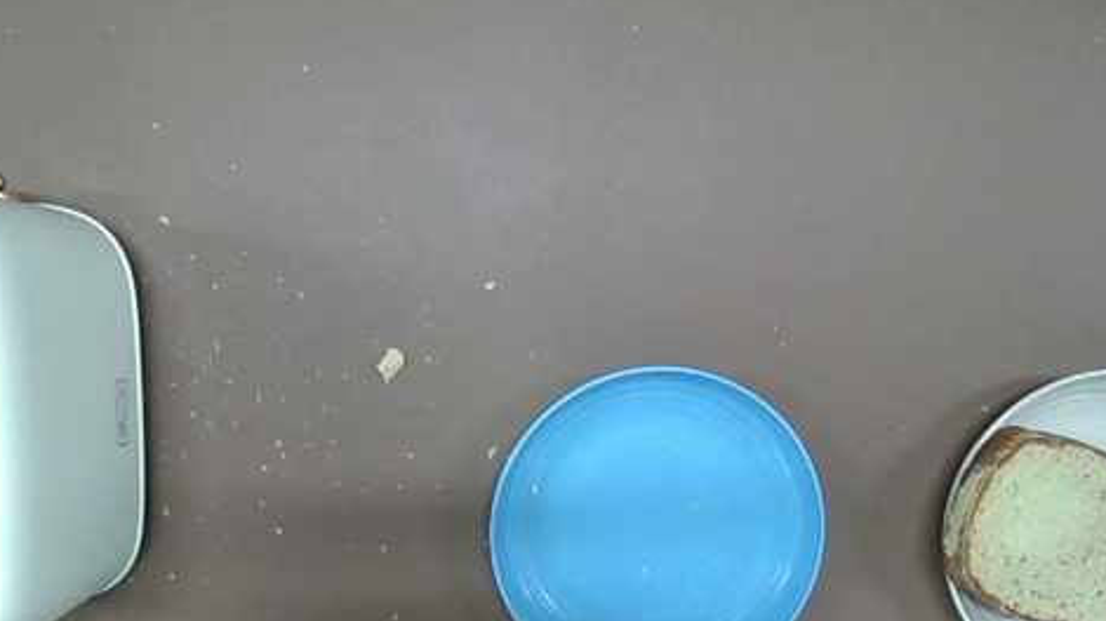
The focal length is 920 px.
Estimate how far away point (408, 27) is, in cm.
52.5
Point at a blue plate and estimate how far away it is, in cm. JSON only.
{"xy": [657, 506], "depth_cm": 55.3}
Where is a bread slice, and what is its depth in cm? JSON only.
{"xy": [1060, 530], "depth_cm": 53.0}
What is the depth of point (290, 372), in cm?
54.8
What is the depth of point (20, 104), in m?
0.528
